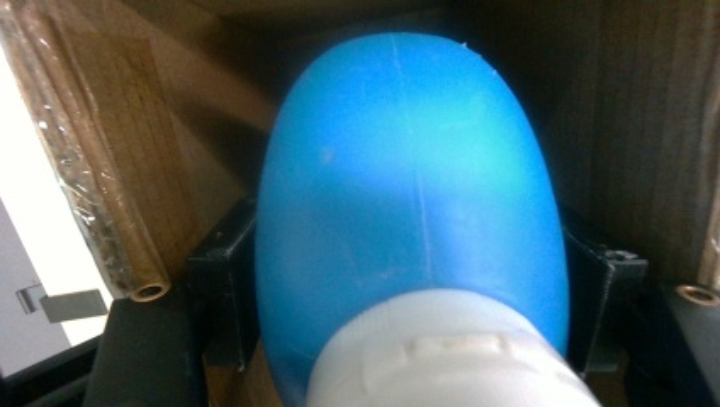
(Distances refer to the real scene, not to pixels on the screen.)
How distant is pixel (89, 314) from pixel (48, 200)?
about 8.6 centimetres
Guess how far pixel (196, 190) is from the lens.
about 7.5 centimetres
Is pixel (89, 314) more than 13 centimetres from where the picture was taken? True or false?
true
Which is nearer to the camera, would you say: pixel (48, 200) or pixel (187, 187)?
pixel (187, 187)
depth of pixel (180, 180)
about 8.0 centimetres
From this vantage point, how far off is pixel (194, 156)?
about 8.6 centimetres
